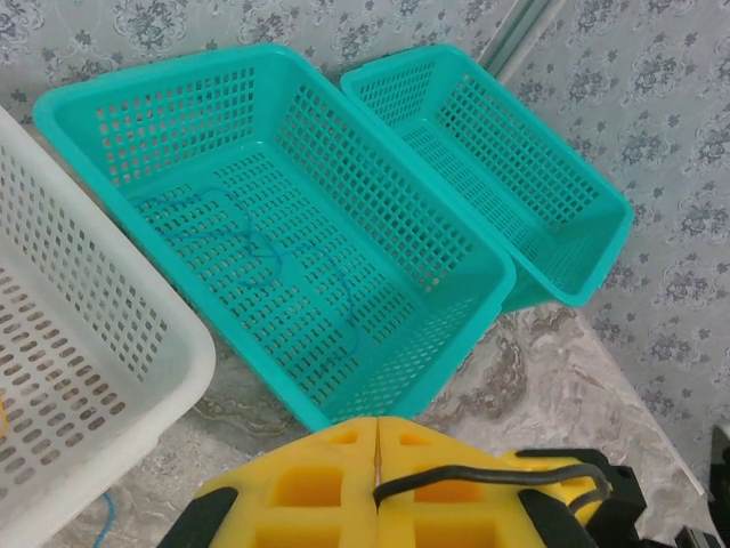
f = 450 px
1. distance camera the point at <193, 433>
About 34.1 cm.
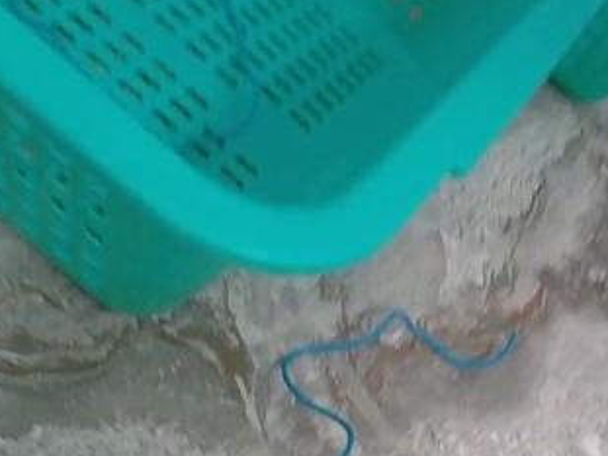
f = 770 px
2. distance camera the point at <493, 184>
About 33.9 cm.
